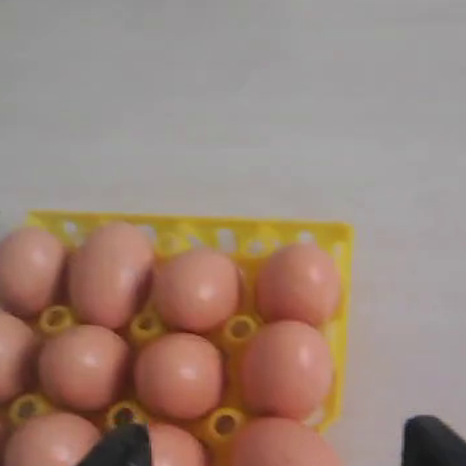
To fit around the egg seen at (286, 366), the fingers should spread 4.2 cm.
